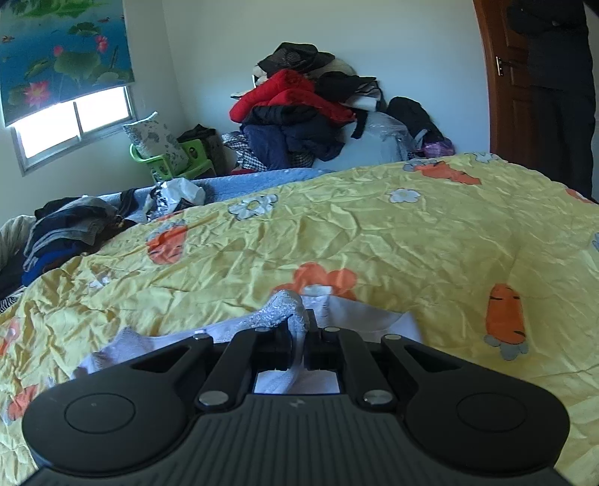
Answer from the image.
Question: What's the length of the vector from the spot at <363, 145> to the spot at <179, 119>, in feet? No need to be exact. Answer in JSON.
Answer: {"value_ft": 6}

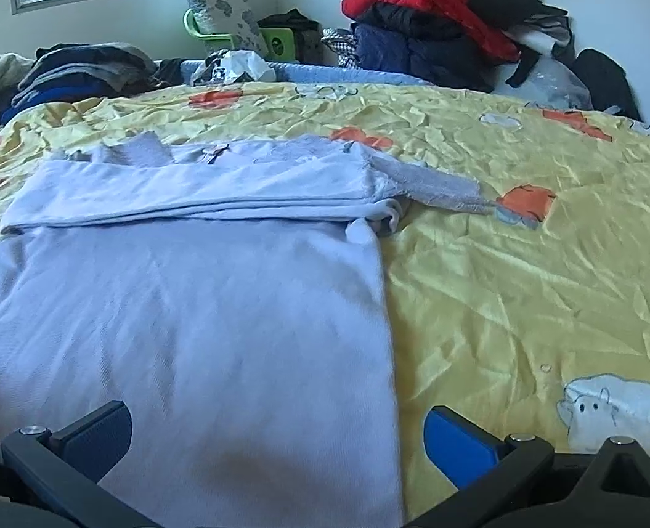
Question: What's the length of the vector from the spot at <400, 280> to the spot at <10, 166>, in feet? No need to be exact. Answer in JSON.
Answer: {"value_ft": 2}

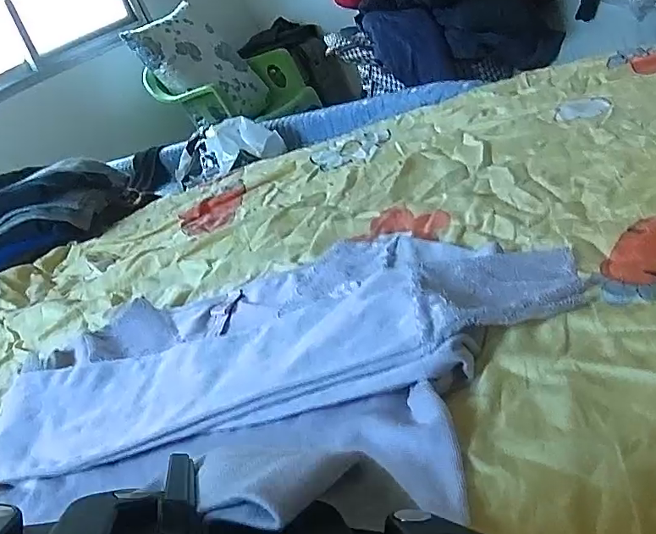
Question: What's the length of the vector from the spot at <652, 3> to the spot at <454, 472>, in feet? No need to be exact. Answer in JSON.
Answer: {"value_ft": 5}

